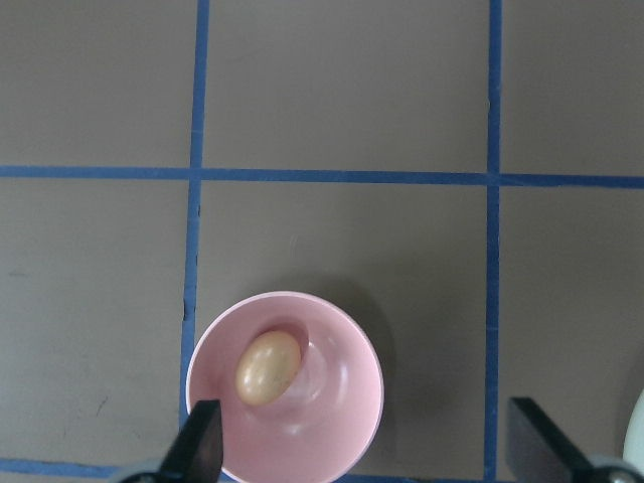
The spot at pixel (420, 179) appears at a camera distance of 0.374 m.
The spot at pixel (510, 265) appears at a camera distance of 0.368 m.
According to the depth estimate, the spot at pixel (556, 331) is 0.365 m from the camera.
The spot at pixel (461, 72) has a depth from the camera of 0.376 m.
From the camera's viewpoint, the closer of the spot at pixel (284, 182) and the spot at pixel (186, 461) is the spot at pixel (186, 461).
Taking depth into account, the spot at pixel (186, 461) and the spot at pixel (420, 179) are 0.301 m apart.
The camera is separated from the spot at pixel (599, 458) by 0.358 m.
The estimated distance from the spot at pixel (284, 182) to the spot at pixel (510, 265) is 0.192 m.
